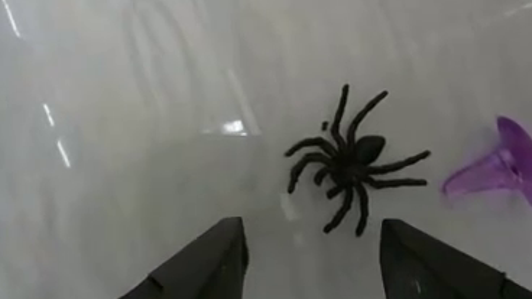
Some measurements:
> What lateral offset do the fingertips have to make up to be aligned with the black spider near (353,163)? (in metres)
right 0.009
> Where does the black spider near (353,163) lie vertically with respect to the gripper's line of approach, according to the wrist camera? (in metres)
up 0.017
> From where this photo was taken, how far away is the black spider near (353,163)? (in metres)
0.108
